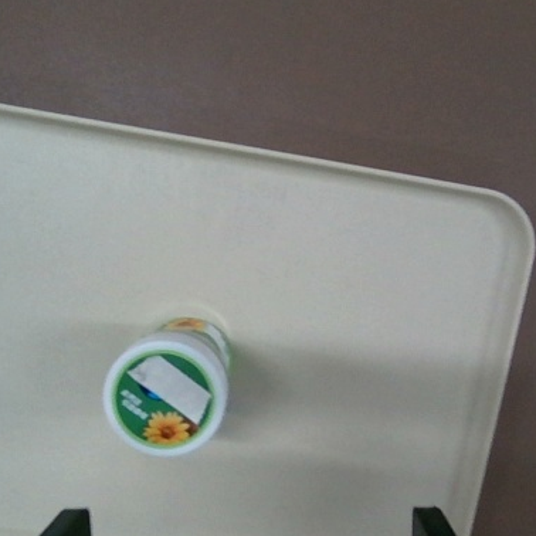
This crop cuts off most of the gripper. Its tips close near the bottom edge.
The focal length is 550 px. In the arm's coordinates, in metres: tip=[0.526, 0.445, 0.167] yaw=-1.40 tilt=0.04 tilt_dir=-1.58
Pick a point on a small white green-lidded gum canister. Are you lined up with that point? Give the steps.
Small white green-lidded gum canister: at (166, 386)
Going straight down, the gripper lands at: (262, 373)
Offset right in the image ≈ -0.040 m
Offset up in the image ≈ 0.015 m, after correcting for the viewing angle (in raw pixels, the point is below the landing spot)
Image right, in the arm's axes = (cos(yaw), sin(yaw)) = (cos(-1.40), sin(-1.40)) = (0.170, -0.985)
Image up, in the arm's axes = (-sin(yaw), cos(yaw)) = (0.985, 0.170)
Move = offset right × image right + offset up × image up = -0.040 × (0.170, -0.985) + 0.015 × (0.985, 0.170) = (0.008, 0.042) m
Target = tip + move = (0.526, 0.445) + (0.008, 0.042) = (0.534, 0.487) m
Distance to move = √(0.008² + 0.042²) = 0.043 m
Lined up (within 0.02 m)? 0.043 ≥ 0.02, so no
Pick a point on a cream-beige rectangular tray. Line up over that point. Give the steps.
Cream-beige rectangular tray: at (19, 238)
Going straight down, the gripper lands at: (262, 373)
Offset right in the image ≈ -0.137 m
Offset up in the image ≈ 0.082 m
Image right, in the arm's axes = (cos(yaw), sin(yaw)) = (cos(-1.40), sin(-1.40)) = (0.170, -0.985)
Image up, in the arm's axes = (-sin(yaw), cos(yaw)) = (0.985, 0.170)
Move = offset right × image right + offset up × image up = -0.137 × (0.170, -0.985) + 0.082 × (0.985, 0.170) = (0.057, 0.149) m
Target = tip + move = (0.526, 0.445) + (0.057, 0.149) = (0.583, 0.594) m
Distance to move = √(0.057² + 0.149²) = 0.160 m
Lined up to begin with (within 0.02 m)? 0.160 ≥ 0.02, so no
